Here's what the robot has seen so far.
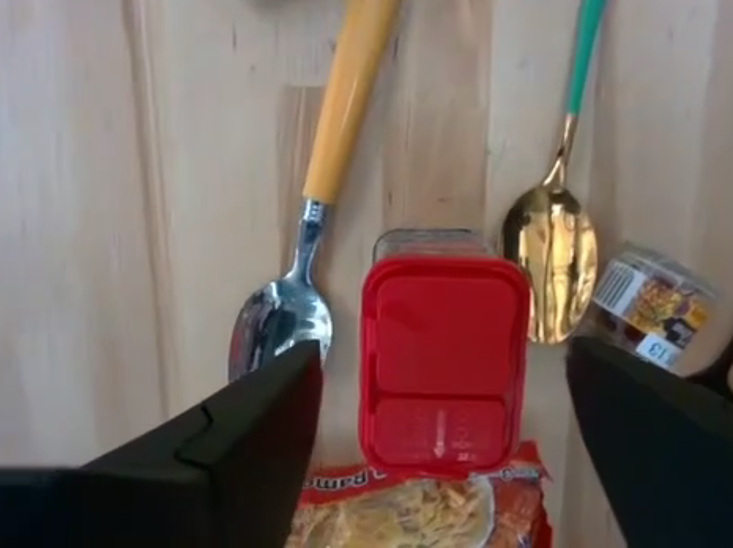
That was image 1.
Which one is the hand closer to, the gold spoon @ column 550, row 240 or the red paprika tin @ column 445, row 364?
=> red paprika tin
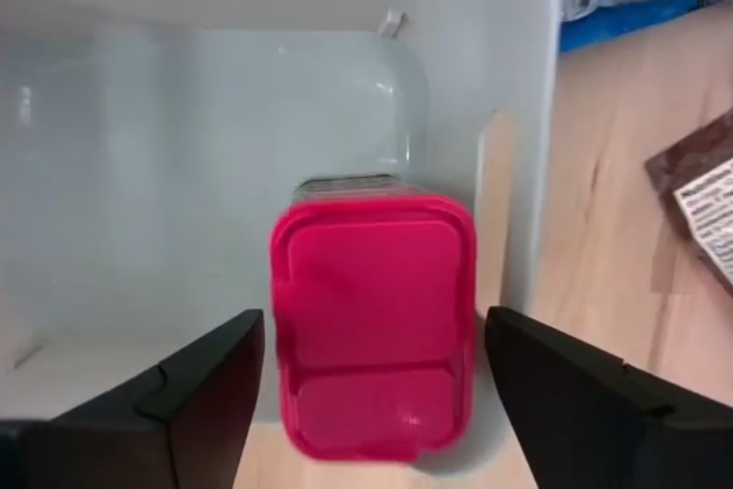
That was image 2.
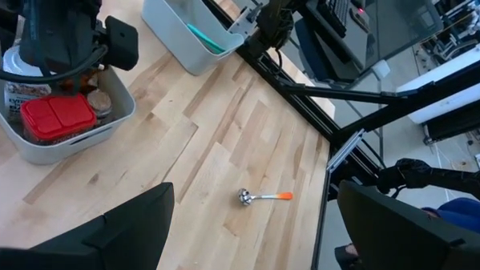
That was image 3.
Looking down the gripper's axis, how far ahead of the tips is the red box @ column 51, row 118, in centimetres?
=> 18.1
